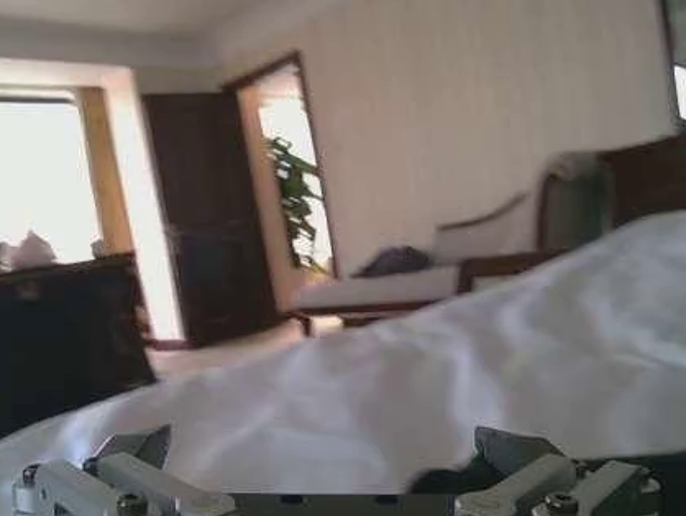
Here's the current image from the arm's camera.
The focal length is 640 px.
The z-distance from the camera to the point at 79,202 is 5.11 m.
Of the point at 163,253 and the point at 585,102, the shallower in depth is the point at 585,102.
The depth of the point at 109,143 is 5.11 m.
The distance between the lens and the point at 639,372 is 0.41 m.
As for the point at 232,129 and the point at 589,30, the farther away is the point at 232,129.
